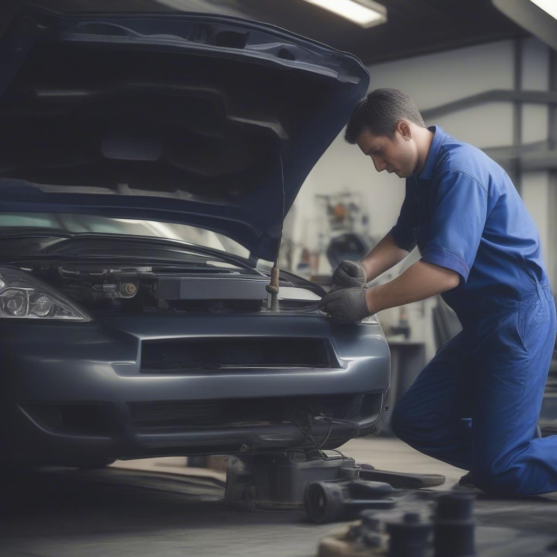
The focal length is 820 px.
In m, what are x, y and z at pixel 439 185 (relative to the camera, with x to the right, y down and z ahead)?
(0.52, -0.30, 2.66)

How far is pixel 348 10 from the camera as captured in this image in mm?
5902

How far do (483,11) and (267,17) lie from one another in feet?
5.12

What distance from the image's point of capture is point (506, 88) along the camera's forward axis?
6090 mm

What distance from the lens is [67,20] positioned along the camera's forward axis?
2352 mm

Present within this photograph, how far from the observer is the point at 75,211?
10.4ft

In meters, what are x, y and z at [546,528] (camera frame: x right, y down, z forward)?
(0.73, 0.69, 2.24)

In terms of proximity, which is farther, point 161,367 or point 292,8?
point 292,8

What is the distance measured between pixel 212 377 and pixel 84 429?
0.39m

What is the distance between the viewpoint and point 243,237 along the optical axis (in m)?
3.45

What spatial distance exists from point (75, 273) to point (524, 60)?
4544mm

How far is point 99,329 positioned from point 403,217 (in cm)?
135

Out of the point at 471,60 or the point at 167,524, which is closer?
the point at 167,524

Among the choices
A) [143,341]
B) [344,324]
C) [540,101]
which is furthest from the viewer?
[540,101]

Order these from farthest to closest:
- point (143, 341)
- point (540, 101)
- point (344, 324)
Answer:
point (540, 101) > point (344, 324) > point (143, 341)

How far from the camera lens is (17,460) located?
225cm

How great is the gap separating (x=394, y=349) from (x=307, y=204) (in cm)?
198

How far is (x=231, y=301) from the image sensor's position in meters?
2.68

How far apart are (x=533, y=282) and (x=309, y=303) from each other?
0.78 meters

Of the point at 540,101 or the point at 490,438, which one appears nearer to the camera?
the point at 490,438

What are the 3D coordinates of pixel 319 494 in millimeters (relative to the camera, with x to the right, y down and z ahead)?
(120, 631, 2400)

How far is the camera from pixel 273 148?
319cm

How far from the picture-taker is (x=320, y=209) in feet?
24.1
